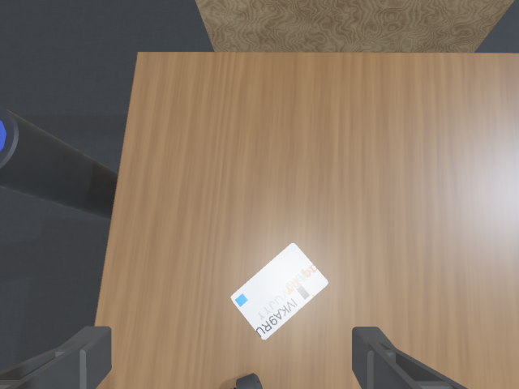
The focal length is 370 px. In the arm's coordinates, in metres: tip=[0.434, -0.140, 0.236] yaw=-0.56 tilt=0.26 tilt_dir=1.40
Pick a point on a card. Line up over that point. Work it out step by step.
Card: pixel (279, 291)
Going straight down, the gripper lands at: (275, 301)
Offset right in the picture ≈ 0.004 m
Offset up in the picture ≈ 0.009 m
Picture right, in the arm's axes = (cos(yaw), sin(yaw)) = (cos(-0.56), sin(-0.56)) = (0.847, -0.531)
Picture up, in the arm's axes = (-sin(yaw), cos(yaw)) = (0.531, 0.847)
Move = offset right × picture right + offset up × picture up = 0.004 × (0.847, -0.531) + 0.009 × (0.531, 0.847) = (0.008, 0.005) m
New position = tip + move = (0.434, -0.140) + (0.008, 0.005) = (0.442, -0.135) m
Distance to move = √(0.008² + 0.005²) = 0.009 m
Lined up before moving (within 0.02 m)? 0.009 < 0.02, so yes
